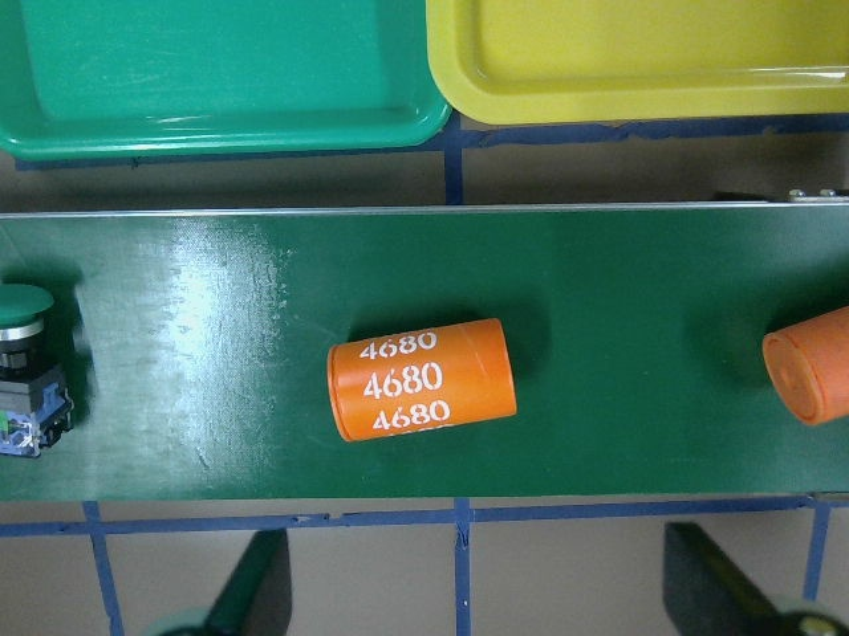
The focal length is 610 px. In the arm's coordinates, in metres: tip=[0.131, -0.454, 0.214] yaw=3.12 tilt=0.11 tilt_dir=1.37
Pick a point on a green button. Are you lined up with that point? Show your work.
Green button: pixel (21, 301)
Spot straight below the gripper: (460, 402)
Error right in the picture ≈ -0.201 m
Error up in the picture ≈ 0.044 m
Picture right, in the arm's axes = (cos(yaw), sin(yaw)) = (cos(3.12), sin(3.12)) = (-1.000, 0.022)
Picture up, in the arm's axes = (-sin(yaw), cos(yaw)) = (-0.022, -1.000)
Move = error right × picture right + error up × picture up = -0.201 × (-1.000, 0.022) + 0.044 × (-0.022, -1.000) = (0.200, -0.048) m
Target = tip + move = (0.131, -0.454) + (0.200, -0.048) = (0.331, -0.502) m
Distance to move = √(0.200² + (-0.048)²) = 0.206 m
Lined up (within 0.02 m)? 0.206 ≥ 0.02, so no
